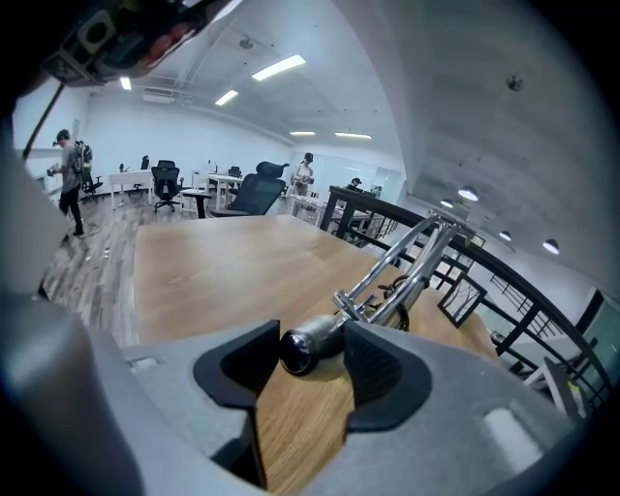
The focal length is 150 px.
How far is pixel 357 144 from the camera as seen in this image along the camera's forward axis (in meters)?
4.344

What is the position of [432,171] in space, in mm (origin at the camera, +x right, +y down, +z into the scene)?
(4598, -2876, 4245)

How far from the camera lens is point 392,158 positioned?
3908 mm

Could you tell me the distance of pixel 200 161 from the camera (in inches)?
142.16

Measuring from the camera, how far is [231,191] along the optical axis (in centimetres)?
328.3

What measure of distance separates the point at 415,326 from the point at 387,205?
0.651 m

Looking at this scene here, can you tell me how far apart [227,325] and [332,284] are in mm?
271

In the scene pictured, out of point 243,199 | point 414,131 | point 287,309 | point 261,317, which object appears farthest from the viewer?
point 414,131

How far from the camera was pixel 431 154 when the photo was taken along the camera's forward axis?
337.7 cm

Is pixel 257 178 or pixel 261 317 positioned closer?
pixel 261 317

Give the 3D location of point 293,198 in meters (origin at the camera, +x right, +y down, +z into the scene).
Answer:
(-0.276, -0.740, 2.112)

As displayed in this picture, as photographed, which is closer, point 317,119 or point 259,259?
point 259,259

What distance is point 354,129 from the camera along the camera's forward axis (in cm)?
402.9

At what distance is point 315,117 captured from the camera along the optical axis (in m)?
4.041

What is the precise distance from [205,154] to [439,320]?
5969 millimetres

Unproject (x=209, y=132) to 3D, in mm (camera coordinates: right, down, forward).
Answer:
(-3185, -3614, 3306)

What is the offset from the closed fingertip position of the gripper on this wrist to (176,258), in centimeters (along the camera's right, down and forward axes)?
(-33.1, -2.6, 18.3)

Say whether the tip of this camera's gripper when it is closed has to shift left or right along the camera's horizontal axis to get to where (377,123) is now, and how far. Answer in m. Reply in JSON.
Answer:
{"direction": "right", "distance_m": 1.943}

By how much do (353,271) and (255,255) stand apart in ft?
1.045

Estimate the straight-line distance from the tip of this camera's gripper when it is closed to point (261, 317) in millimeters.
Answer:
171

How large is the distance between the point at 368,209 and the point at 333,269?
544 mm

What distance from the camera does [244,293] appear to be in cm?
27.6

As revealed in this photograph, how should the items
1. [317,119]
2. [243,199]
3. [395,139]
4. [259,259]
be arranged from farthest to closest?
[317,119], [395,139], [243,199], [259,259]

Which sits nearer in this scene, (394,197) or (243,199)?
(243,199)

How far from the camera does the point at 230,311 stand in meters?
0.227

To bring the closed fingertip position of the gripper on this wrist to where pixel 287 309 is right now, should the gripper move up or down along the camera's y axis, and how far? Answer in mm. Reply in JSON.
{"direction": "down", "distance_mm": 69}

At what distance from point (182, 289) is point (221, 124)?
18.916 feet
